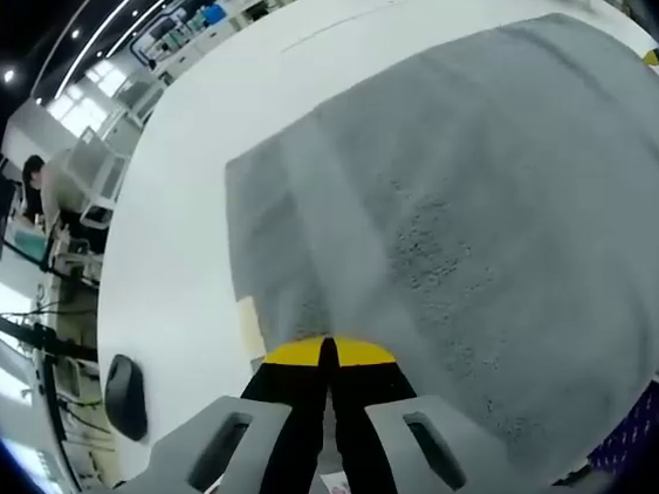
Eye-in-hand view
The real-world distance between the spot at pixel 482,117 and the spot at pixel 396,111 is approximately 0.071 meters.
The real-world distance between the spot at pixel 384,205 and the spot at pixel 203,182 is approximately 0.207 meters.
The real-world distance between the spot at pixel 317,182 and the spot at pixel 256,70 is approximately 0.315 meters.
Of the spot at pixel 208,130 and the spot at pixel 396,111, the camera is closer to the spot at pixel 396,111.
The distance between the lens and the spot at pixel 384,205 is 0.149 meters.
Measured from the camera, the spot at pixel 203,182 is 0.248 meters away.
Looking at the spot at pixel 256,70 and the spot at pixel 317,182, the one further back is the spot at pixel 256,70.
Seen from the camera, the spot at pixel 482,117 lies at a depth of 0.141 meters.
